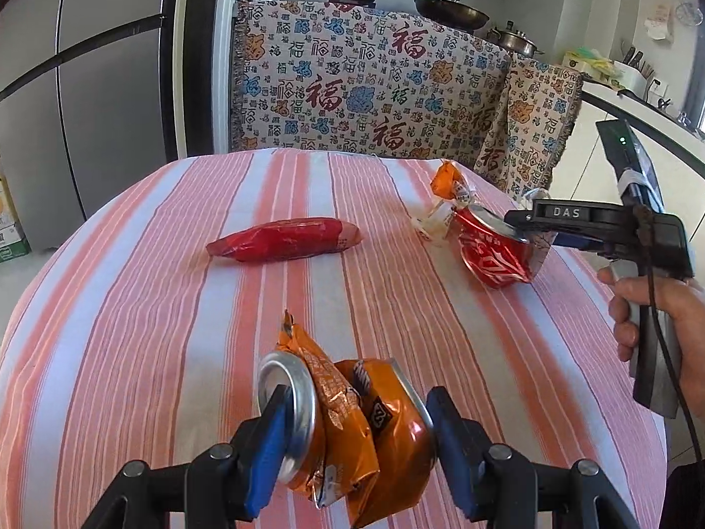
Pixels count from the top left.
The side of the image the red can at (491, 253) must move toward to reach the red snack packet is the left.
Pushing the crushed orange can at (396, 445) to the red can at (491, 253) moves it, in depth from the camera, farther
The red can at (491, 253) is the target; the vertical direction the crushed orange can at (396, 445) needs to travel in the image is up.
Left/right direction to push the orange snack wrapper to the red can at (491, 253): right.
